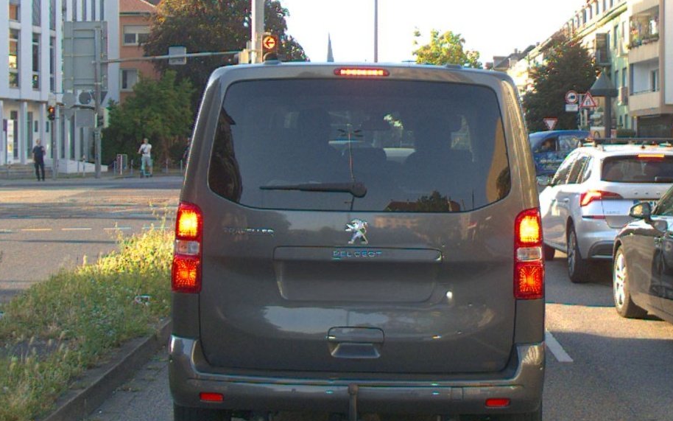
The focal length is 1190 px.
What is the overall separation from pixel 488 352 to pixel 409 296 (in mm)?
436

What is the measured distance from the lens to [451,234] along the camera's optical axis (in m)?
5.48

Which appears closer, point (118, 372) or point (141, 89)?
point (118, 372)

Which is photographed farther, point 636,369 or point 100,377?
point 636,369

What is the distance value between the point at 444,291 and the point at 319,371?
2.19 feet

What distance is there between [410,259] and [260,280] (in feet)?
2.30

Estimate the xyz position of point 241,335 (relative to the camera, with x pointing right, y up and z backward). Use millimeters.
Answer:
(-435, -546, -5554)

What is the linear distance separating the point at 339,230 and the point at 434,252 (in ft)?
1.47

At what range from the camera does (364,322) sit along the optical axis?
5506 mm

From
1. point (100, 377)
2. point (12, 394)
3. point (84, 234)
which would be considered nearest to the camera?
point (12, 394)

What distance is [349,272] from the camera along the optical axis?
558cm

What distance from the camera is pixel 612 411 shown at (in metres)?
7.03

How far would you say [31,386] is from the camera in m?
6.66

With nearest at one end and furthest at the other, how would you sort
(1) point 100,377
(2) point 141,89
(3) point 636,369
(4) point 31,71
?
(1) point 100,377
(3) point 636,369
(4) point 31,71
(2) point 141,89

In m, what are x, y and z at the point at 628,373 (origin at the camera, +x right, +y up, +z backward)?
(2.00, -1.06, -8.11)

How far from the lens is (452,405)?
17.7 ft

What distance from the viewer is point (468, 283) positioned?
5.49 meters

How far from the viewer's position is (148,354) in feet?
27.8

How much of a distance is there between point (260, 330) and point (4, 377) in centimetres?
199

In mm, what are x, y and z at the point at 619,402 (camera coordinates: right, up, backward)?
(1721, -1114, -7209)

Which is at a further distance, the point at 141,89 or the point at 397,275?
the point at 141,89

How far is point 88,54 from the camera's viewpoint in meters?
55.9

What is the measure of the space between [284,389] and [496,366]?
3.23ft
